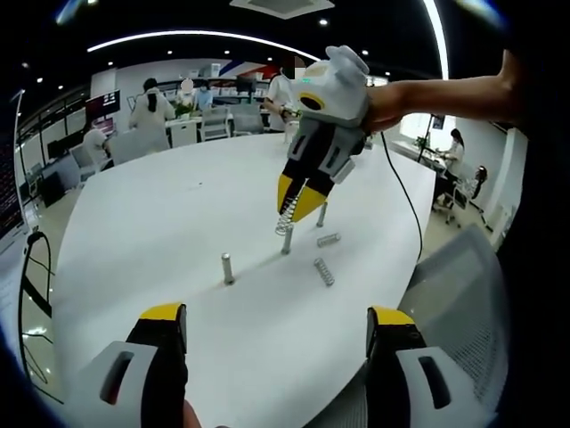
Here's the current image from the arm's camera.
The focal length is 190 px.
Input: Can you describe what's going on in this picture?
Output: A hand-held gripper with yellow tips is holding a spring over a metal pin on a white table, with more pins and springs nearby. Another gripper's jaws show at the bottom of the view. Behind the table is a bright office with several people, desks and chairs.
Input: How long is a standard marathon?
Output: A standard marathon is about 42.2 kilometres, or 26.2 miles, long.
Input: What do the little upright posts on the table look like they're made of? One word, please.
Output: Metal
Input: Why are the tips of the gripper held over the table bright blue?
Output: They're yellow, not blue.
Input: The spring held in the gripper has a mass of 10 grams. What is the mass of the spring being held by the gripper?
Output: 10 grams
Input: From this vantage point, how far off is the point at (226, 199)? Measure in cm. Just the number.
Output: 47.2
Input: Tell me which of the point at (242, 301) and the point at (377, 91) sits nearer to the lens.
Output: point at (377, 91)
